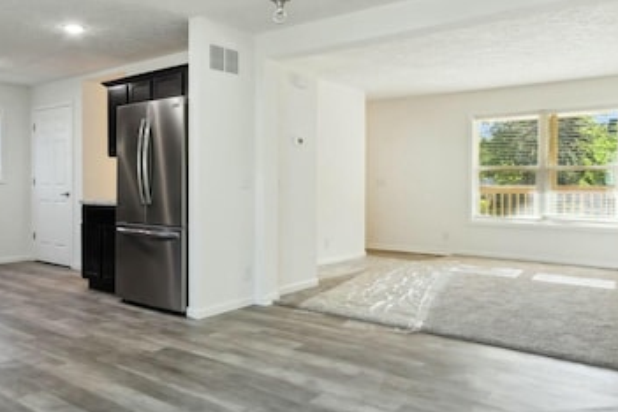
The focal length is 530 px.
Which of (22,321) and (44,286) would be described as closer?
(22,321)

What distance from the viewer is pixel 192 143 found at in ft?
14.6

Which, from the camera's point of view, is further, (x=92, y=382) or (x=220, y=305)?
(x=220, y=305)

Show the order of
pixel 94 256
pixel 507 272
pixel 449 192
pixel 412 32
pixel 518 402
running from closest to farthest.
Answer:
pixel 518 402 < pixel 412 32 < pixel 94 256 < pixel 507 272 < pixel 449 192

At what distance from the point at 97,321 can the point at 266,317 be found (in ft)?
4.65

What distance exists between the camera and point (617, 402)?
10.0 feet

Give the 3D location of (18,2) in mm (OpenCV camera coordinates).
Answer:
(-2273, -1588, 3918)

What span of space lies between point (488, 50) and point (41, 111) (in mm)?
5981

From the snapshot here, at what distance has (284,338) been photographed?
402 cm

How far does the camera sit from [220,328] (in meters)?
4.26

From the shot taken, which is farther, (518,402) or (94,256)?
(94,256)

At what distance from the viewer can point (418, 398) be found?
2993mm

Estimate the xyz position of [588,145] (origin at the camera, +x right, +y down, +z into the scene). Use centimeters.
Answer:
(379, -85, 760)

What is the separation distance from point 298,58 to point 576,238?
4.90 meters

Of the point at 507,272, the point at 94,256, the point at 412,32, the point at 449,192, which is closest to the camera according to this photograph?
the point at 412,32

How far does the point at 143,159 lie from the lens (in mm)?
4786

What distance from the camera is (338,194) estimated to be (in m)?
7.77

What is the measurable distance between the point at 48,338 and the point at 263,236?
2018mm

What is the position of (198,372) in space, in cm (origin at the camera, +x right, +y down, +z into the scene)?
(-69, 101, 328)

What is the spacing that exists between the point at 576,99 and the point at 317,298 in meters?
4.85

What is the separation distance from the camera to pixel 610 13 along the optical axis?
4.58 meters

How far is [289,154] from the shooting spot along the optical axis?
18.0 ft

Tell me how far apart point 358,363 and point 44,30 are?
13.2 feet
